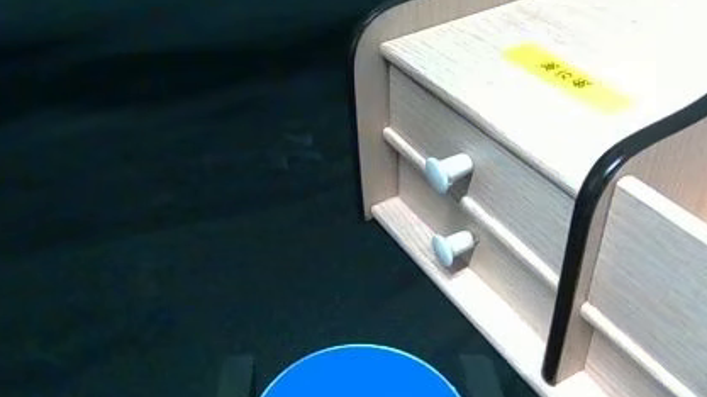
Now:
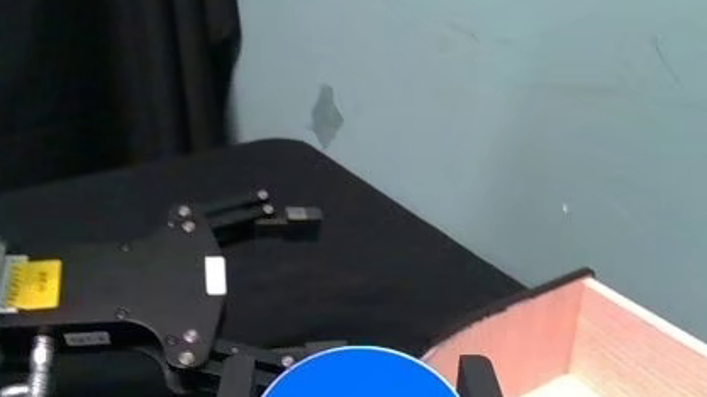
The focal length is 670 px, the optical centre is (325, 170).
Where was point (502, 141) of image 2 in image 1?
out of view
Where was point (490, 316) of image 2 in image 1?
out of view
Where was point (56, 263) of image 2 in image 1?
out of view
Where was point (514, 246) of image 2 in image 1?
out of view
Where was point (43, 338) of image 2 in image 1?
out of view
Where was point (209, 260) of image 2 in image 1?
out of view
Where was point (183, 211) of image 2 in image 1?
out of view
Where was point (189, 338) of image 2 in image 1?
out of view
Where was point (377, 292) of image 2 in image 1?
out of view
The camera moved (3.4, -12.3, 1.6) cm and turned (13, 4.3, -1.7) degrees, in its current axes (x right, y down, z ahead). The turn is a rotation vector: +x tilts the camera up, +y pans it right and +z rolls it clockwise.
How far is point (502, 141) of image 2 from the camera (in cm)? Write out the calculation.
In image 1: out of view, so can't triangulate
Depth ≈ 52.7 cm
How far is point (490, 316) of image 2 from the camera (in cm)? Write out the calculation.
In image 1: out of view, so can't triangulate
Depth ≈ 27.1 cm
